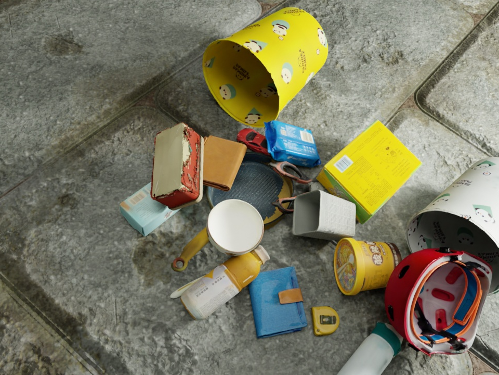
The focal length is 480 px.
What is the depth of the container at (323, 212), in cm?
104.0
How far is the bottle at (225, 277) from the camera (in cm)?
95.4
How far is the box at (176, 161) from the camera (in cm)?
99.4
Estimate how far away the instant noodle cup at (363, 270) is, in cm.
101.4
